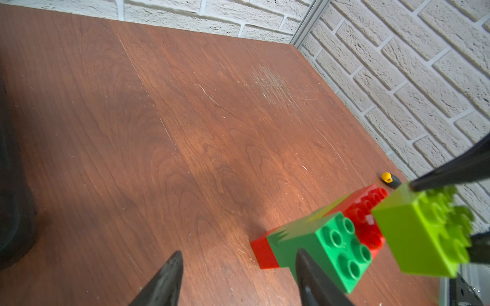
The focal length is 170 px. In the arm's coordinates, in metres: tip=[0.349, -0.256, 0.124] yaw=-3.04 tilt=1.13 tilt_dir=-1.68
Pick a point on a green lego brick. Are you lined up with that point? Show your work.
Green lego brick: at (426, 228)
Spot straight below the gripper: (198, 270)
Gap right in the picture ≈ 0.079 m
Gap up in the picture ≈ 0.009 m
Picture right, in the arm's axes = (cos(yaw), sin(yaw)) = (cos(-3.04), sin(-3.04)) = (-0.995, -0.101)
Picture up, in the arm's axes = (-sin(yaw), cos(yaw)) = (0.101, -0.995)
Move = gap right × picture right + gap up × picture up = 0.079 × (-0.995, -0.101) + 0.009 × (0.101, -0.995) = (-0.078, -0.017) m
New position = tip + move = (0.349, -0.256) + (-0.078, -0.017) = (0.271, -0.273) m
Distance to move = √((-0.078)² + (-0.017)²) = 0.080 m
Lined up (within 0.02 m)? 0.080 ≥ 0.02, so no
